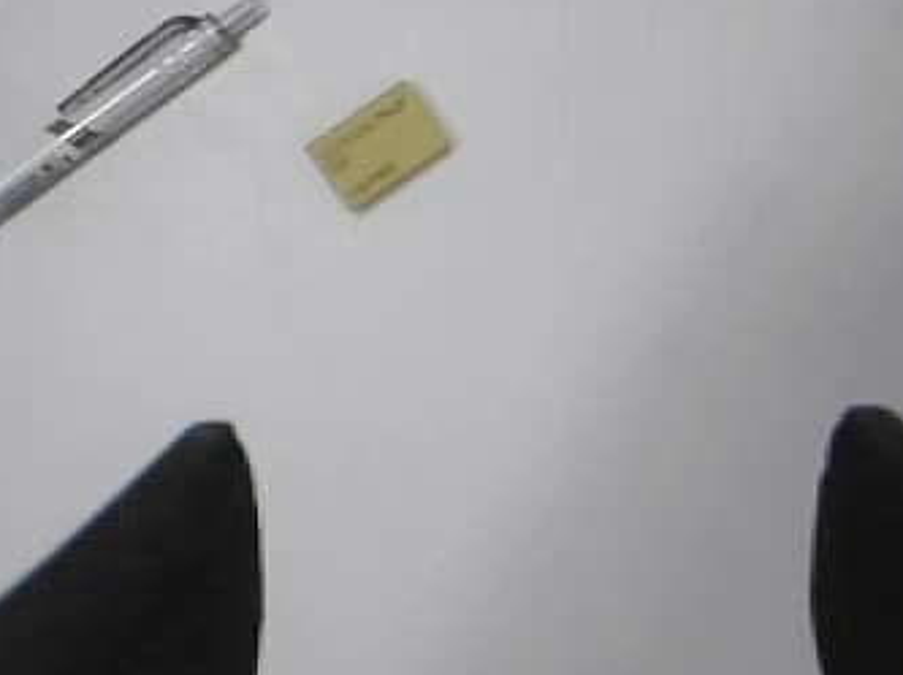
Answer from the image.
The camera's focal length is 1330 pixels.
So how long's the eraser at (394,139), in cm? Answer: 3.2
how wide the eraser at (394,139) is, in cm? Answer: 2.1
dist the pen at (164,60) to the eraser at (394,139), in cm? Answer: 6.3
